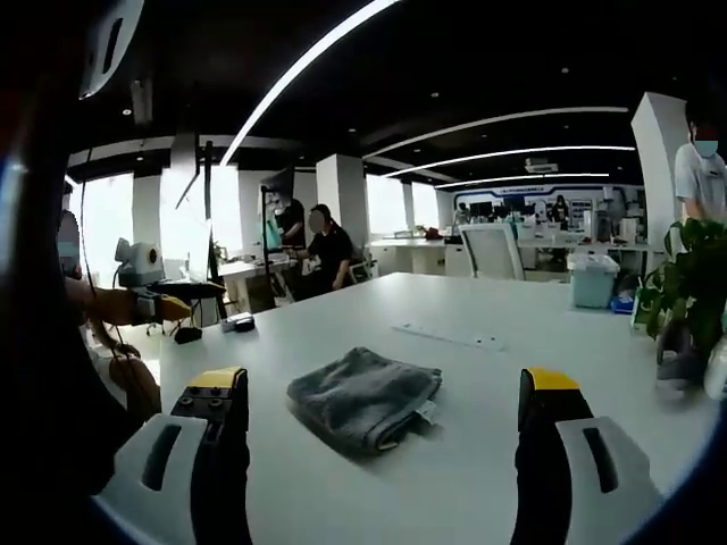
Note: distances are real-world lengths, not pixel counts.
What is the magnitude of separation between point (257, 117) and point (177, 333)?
2.88 meters

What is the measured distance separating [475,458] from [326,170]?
5.03 meters

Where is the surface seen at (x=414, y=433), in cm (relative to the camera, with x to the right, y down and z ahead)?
(4.7, 21.6, 24.9)

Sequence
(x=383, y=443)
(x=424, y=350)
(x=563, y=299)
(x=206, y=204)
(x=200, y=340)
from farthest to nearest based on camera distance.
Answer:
(x=206, y=204) → (x=563, y=299) → (x=200, y=340) → (x=424, y=350) → (x=383, y=443)

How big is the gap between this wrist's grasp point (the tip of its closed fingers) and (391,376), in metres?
0.21

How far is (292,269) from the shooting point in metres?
2.49

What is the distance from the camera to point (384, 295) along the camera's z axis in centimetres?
91.2

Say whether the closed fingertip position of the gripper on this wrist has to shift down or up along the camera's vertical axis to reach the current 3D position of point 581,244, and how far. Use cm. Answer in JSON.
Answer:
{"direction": "up", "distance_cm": 26.5}

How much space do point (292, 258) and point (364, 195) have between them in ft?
9.43

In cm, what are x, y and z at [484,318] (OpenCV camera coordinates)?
(28.6, 14.5, 58.6)

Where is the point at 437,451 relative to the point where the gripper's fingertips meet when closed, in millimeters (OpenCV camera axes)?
(59, 164, 83)

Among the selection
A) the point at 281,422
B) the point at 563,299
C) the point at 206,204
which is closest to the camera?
the point at 281,422

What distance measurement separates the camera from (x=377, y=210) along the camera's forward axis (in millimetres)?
5625

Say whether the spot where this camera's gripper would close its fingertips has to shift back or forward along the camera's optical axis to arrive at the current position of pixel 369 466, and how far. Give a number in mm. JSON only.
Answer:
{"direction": "forward", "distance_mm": 71}

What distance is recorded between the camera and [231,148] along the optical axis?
298.3 cm

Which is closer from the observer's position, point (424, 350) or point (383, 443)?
point (383, 443)

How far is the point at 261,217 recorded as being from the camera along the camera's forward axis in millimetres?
1853

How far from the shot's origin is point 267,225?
6.245 feet

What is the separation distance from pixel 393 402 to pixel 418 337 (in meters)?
0.27

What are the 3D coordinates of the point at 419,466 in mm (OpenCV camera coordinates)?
(47, 224, 192)

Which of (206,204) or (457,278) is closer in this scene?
(206,204)

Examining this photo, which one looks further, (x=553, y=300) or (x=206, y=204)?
(x=206, y=204)

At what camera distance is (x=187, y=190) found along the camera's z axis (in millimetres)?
672

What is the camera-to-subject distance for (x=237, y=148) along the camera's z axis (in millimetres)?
3590

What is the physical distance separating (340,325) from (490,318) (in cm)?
41.0

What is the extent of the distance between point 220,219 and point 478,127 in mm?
5049

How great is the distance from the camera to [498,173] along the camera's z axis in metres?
5.42
